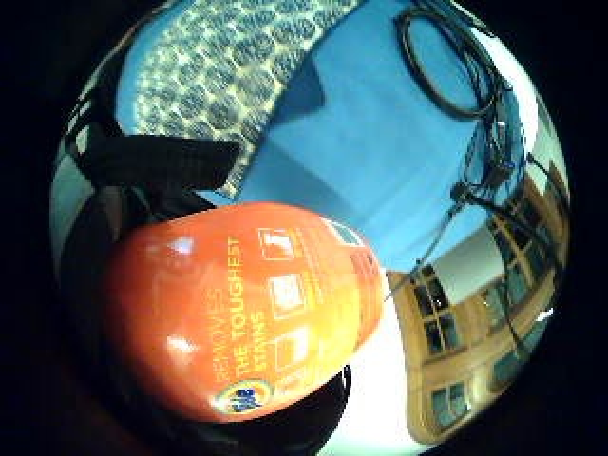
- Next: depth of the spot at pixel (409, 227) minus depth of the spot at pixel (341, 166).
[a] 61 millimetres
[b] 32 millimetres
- a
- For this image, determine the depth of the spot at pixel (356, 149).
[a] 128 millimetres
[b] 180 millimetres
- a
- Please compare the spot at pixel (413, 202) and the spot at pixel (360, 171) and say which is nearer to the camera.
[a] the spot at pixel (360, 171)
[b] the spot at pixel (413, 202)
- a
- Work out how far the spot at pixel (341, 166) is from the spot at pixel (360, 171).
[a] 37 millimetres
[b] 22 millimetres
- b
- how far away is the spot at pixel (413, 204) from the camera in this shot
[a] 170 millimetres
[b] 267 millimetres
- a
